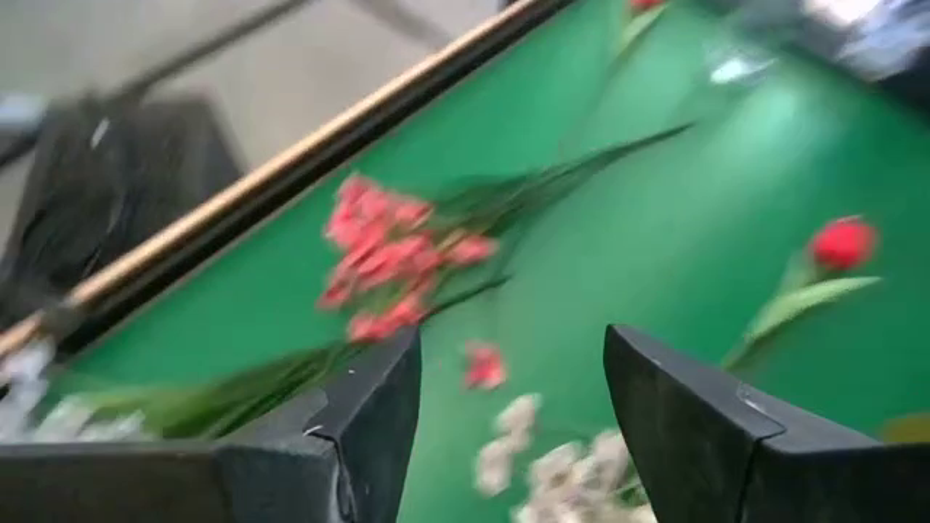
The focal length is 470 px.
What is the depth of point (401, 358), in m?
0.085
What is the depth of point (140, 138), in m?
0.755
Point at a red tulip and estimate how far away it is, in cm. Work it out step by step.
Location: (840, 246)
Opposite edges: (823, 265), (865, 223)
Size in pixels = sqrt((865 - 823)^2 + (265 - 223)^2) = 59 px
True size ≈ 5.0 cm
Distance = focal length * true size / size in pixels = 470 * 5.0 / 59 = 39.8 cm
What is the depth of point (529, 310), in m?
0.365
